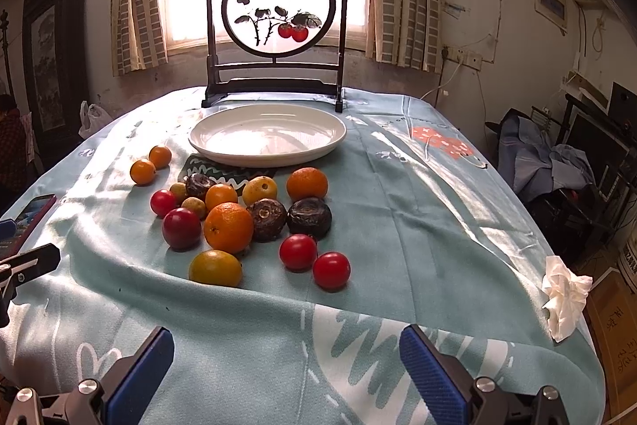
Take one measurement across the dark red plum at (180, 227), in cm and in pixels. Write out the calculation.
Physical size: about 4.1 cm
Endpoints: (177, 208), (185, 251)
Apparent size = sqrt((185 - 177)^2 + (251 - 208)^2) = 44 px
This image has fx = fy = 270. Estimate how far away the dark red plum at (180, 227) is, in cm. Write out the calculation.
Depth = focal length * physical size / apparent size = 270 * 4.1 / 44 = 25.2 cm
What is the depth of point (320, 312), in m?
0.17
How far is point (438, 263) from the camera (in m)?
0.23
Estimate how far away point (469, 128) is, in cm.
107.5
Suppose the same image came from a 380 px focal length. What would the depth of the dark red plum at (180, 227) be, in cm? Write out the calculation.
Depth = focal length * physical size / apparent size = 380 * 4.1 / 44 = 35.4 cm
